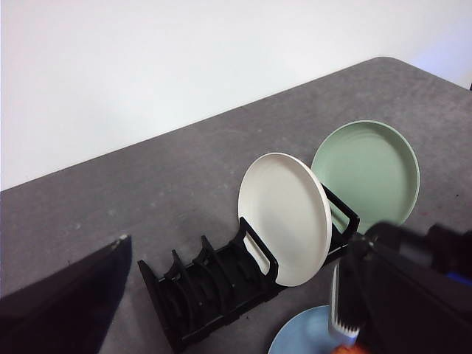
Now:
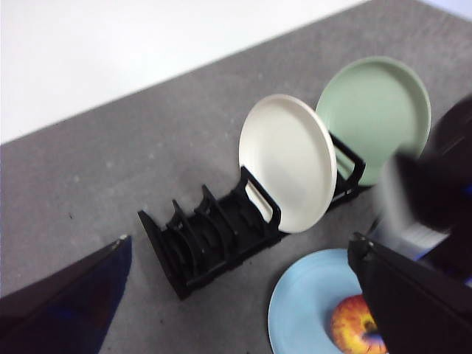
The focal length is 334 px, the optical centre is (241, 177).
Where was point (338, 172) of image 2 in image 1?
[334, 225]
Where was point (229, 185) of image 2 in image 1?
[228, 236]
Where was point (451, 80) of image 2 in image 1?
[440, 139]
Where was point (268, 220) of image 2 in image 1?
[265, 273]
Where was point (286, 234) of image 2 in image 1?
[283, 288]
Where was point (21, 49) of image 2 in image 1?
[36, 101]
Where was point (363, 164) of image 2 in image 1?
[358, 219]
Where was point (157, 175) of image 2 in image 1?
[157, 224]
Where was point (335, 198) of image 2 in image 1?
[330, 251]
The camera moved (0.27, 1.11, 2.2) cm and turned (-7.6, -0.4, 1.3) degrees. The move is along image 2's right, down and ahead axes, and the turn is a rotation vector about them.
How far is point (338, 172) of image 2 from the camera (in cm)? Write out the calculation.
Match in image 1: (334, 225)
Lens distortion: small
With the camera's turn undone = (334, 225) rotated by (7.6, 0.4, -1.3) degrees = (336, 178)
Shift in y = 178 - 172 = 6 px, too small to triangulate
Depth: about 57.1 cm
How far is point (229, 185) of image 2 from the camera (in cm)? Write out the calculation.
Match in image 1: (228, 236)
Lens distortion: small
With the camera's turn undone = (228, 236) rotated by (7.6, 0.4, -1.3) degrees = (231, 191)
Shift in y = 191 - 185 = 6 px, too small to triangulate
Depth: about 60.8 cm
